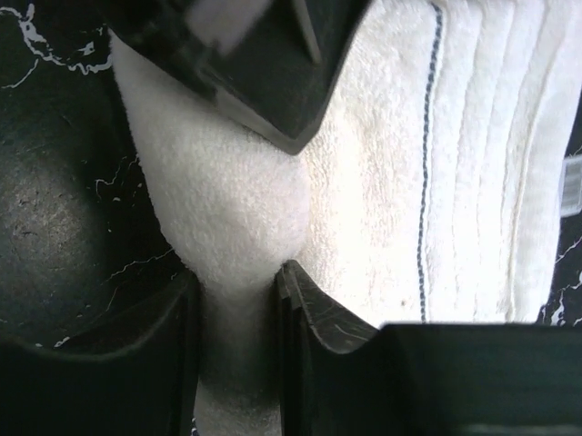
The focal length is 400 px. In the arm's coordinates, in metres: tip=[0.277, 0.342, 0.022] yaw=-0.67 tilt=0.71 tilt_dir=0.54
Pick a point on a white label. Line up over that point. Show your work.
White label: pixel (576, 163)
Going straight down, the gripper lands at: (241, 267)
Offset right in the picture ≈ 0.186 m
Offset up in the picture ≈ 0.036 m
Picture right, in the arm's axes = (cos(yaw), sin(yaw)) = (cos(-0.67), sin(-0.67)) = (0.784, -0.621)
Picture up, in the arm's axes = (-sin(yaw), cos(yaw)) = (0.621, 0.784)
Move = offset right × picture right + offset up × picture up = 0.186 × (0.784, -0.621) + 0.036 × (0.621, 0.784) = (0.168, -0.087) m
Goal = tip + move = (0.277, 0.342) + (0.168, -0.087) = (0.445, 0.255) m
Length of the move = √(0.168² + (-0.087)²) = 0.189 m
Lined up before the move (within 0.02 m)? 0.189 ≥ 0.02, so no
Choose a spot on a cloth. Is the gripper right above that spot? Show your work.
Cloth: pixel (411, 206)
Going straight down, the gripper lands at: (241, 267)
Offset right in the picture ≈ 0.072 m
Offset up in the picture ≈ 0.020 m
Picture right, in the arm's axes = (cos(yaw), sin(yaw)) = (cos(-0.67), sin(-0.67)) = (0.784, -0.621)
Picture up, in the arm's axes = (-sin(yaw), cos(yaw)) = (0.621, 0.784)
Move = offset right × picture right + offset up × picture up = 0.072 × (0.784, -0.621) + 0.020 × (0.621, 0.784) = (0.069, -0.029) m
Goal = tip + move = (0.277, 0.342) + (0.069, -0.029) = (0.346, 0.313) m
Length of the move = √(0.069² + (-0.029)²) = 0.075 m
Lined up (within 0.02 m)? 0.075 ≥ 0.02, so no
